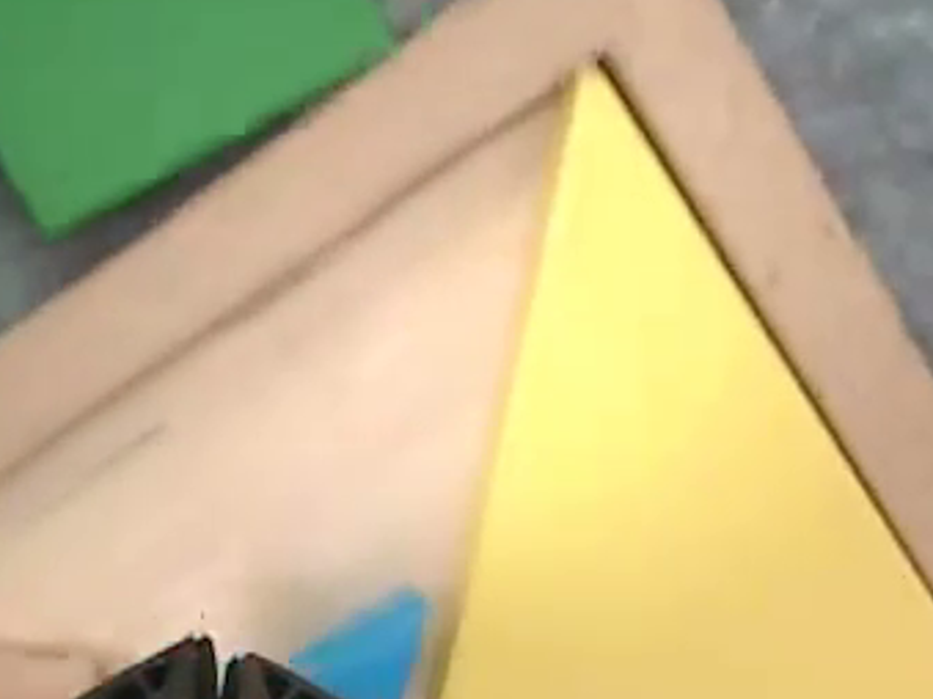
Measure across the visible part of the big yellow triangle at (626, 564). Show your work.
Real size ≈ 4.7 cm
Opposite edges: (432, 686), (831, 437)
Apparent size = sqrt((831 - 432)^2 + (686 - 437)^2) = 470 px
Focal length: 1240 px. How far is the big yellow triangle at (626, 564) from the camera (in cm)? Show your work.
Depth = focal length * real size / apparent size = 1240 * 4.7 / 470 = 12.4 cm
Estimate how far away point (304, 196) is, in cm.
11.7
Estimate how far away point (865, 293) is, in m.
0.117
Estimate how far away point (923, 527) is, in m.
0.124
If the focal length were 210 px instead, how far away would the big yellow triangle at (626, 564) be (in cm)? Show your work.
Depth = focal length * real size / apparent size = 210 * 4.7 / 470 = 2.1 cm
